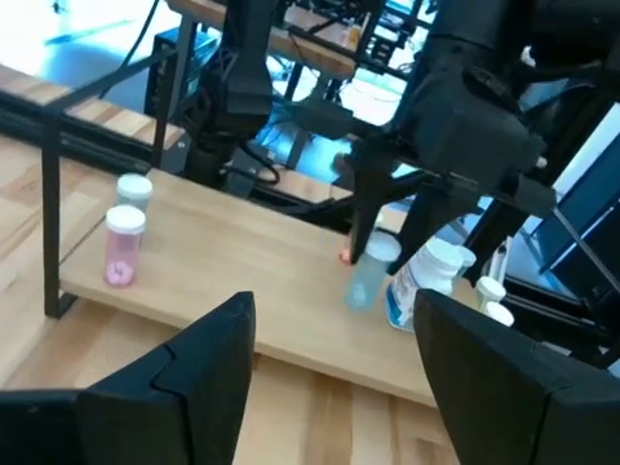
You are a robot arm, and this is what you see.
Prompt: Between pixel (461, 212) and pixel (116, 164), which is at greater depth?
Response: pixel (116, 164)

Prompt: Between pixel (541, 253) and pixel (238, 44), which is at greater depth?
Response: pixel (541, 253)

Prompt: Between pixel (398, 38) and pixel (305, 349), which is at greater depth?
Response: pixel (398, 38)

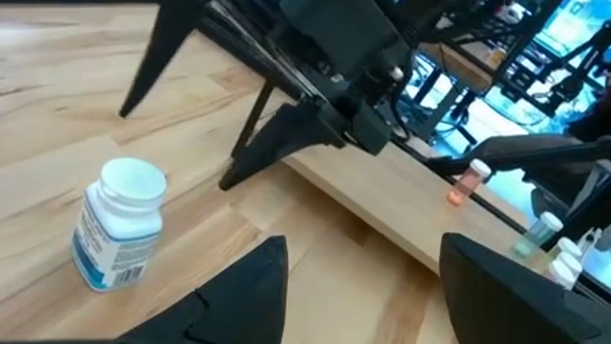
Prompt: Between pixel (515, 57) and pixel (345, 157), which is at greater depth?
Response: pixel (515, 57)

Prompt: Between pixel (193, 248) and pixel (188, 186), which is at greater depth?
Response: pixel (188, 186)

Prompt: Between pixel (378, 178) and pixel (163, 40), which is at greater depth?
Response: pixel (378, 178)

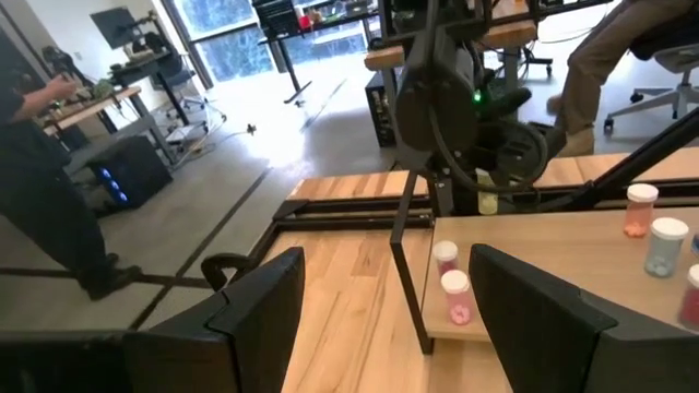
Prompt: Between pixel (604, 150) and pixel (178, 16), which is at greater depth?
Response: pixel (178, 16)

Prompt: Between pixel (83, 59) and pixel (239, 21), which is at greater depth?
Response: pixel (239, 21)

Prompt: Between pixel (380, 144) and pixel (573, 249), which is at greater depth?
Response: pixel (380, 144)

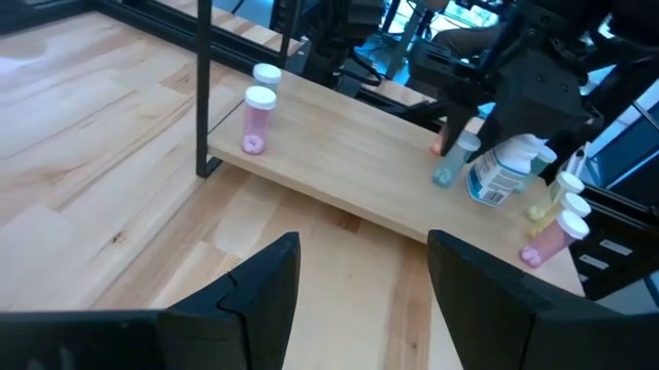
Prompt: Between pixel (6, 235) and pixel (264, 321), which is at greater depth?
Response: pixel (6, 235)

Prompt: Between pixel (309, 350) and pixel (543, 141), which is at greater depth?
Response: pixel (543, 141)

